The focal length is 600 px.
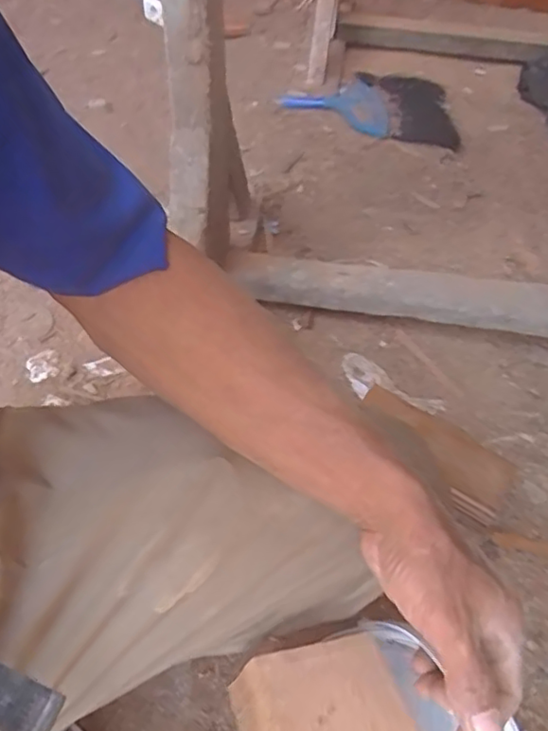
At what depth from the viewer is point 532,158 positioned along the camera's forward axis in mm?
1263

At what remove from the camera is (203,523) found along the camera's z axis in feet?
1.190

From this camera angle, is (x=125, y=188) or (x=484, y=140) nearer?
(x=125, y=188)

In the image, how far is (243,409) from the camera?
36.7 cm

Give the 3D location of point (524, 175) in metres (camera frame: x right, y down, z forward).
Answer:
(0.488, -0.368, 1.210)

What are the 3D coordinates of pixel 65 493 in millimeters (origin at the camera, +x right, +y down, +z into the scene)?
(-131, 81, 372)

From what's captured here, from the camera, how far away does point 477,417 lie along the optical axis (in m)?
0.842

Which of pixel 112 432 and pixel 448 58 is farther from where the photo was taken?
pixel 448 58

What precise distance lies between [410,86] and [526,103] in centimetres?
29.8

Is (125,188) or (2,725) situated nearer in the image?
(2,725)

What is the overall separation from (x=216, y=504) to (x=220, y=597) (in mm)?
56

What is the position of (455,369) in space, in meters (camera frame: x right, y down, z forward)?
(0.264, 0.008, 0.889)

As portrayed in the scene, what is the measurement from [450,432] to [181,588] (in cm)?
54.4

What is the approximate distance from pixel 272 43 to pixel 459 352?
1.148 metres

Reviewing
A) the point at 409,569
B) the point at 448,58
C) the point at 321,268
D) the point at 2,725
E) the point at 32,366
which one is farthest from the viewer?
the point at 448,58

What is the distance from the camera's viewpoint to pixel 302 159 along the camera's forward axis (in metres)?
1.248

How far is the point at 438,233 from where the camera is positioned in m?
1.085

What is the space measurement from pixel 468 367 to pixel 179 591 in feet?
2.142

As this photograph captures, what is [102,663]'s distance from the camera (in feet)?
1.087

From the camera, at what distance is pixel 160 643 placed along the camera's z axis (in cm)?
34.8

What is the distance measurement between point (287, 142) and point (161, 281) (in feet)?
3.327

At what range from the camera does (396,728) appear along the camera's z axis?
1.179ft

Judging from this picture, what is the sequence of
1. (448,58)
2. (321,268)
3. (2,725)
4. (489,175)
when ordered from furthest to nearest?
(448,58) → (489,175) → (321,268) → (2,725)
